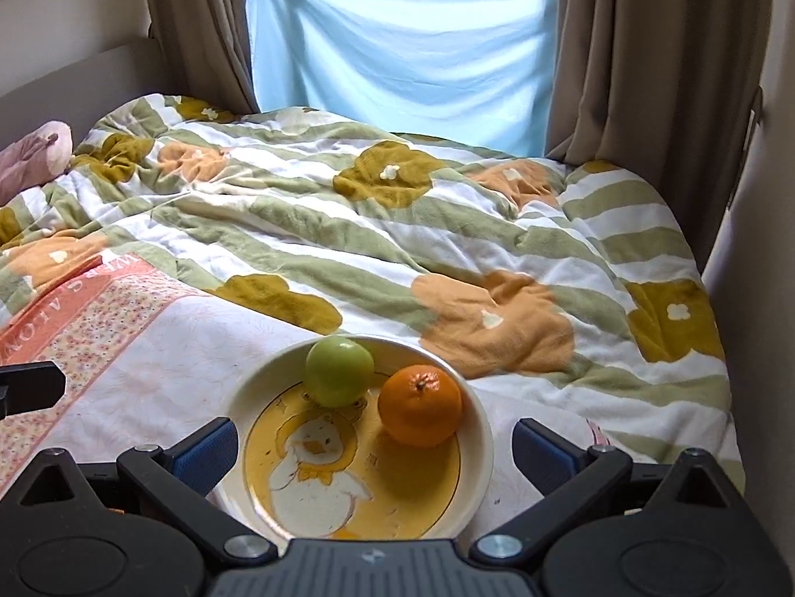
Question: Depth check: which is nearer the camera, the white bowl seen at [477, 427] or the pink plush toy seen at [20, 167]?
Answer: white bowl

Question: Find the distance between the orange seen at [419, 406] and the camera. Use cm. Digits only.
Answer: 28.7

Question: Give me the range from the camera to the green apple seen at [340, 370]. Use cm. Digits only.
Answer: 31.7

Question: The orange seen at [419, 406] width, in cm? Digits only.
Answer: 6.0

